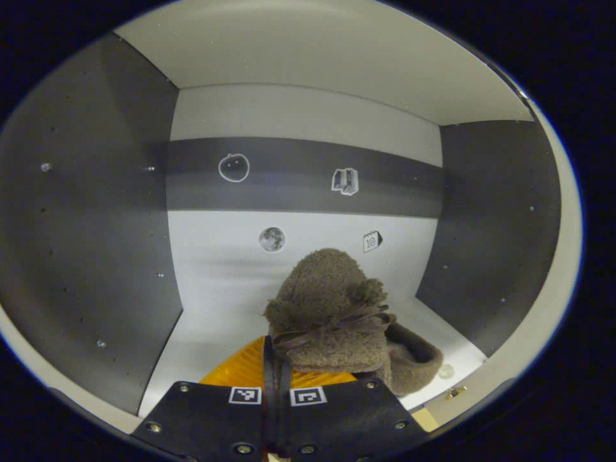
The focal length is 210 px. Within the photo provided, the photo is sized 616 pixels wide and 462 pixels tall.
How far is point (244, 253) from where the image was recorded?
15.55 inches

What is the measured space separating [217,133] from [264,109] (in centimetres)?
11.1

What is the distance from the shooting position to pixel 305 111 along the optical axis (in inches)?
13.87

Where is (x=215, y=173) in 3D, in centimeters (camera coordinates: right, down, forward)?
(-17.0, -12.5, 34.2)

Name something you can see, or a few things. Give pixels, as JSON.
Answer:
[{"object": "shoe cabinet", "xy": [78, 224]}]

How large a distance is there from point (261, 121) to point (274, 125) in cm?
2.8

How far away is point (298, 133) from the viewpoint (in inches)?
14.32

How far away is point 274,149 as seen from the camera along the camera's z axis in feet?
1.186

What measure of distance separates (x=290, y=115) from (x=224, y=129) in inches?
5.33

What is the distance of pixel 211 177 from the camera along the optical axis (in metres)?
0.342

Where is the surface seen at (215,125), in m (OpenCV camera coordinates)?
(-0.169, -0.238, 0.321)

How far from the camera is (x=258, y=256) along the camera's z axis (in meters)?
0.405

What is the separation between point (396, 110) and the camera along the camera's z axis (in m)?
0.387

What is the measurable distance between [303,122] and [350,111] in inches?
4.45

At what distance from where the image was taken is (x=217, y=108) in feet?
1.014
